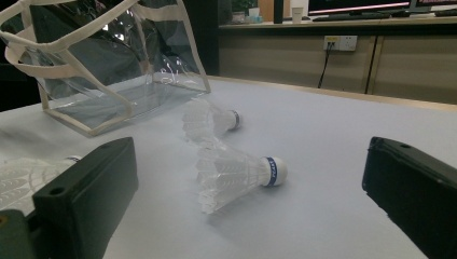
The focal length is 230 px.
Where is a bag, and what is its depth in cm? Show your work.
Location: (105, 51)
Opposite edges: (31, 76), (190, 26)
Span in pixels = sqrt((190 - 31)^2 + (76 - 26)^2) = 167 px
True span: about 24.5 cm
Depth = focal length * true span / span in pixels = 230 * 24.5 / 167 = 33.7 cm
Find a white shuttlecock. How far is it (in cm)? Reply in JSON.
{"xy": [234, 172], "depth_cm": 17.7}
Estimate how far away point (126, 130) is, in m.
0.347
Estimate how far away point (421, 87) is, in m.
1.203
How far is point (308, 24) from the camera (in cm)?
137.1
